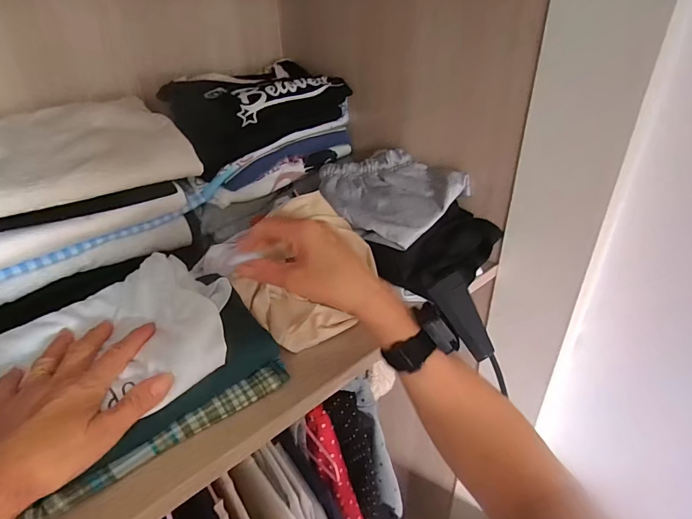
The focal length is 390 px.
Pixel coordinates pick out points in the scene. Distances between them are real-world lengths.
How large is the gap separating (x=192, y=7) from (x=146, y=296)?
0.487 metres

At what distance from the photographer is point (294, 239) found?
13.25 inches

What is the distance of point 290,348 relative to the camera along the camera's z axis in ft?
1.337

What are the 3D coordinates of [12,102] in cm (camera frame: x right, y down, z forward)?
(-44.7, -21.0, 52.3)

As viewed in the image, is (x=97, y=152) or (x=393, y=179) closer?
(x=97, y=152)

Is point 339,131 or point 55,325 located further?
point 339,131

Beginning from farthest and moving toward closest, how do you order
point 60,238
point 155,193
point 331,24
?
point 331,24
point 155,193
point 60,238

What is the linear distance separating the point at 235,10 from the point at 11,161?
42.7 cm

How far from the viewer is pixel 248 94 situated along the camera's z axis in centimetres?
54.0

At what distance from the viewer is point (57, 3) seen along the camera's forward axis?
1.699 feet

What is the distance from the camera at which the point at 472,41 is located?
47.6 cm

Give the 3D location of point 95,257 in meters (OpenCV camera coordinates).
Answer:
(-0.297, -0.002, 0.462)

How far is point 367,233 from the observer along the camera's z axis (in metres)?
0.495

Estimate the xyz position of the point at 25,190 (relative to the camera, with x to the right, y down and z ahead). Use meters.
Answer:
(-0.316, -0.068, 0.385)

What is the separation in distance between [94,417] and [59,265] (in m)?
0.238

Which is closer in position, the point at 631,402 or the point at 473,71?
the point at 473,71

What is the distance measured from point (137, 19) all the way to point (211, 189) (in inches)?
11.39

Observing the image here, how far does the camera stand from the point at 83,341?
1.135ft

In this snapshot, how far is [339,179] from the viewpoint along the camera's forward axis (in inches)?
22.01

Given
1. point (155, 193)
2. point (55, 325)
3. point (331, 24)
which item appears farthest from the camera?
point (331, 24)

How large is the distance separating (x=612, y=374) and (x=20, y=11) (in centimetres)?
97.0

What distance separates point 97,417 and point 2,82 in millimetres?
495

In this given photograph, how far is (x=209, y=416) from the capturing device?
339mm
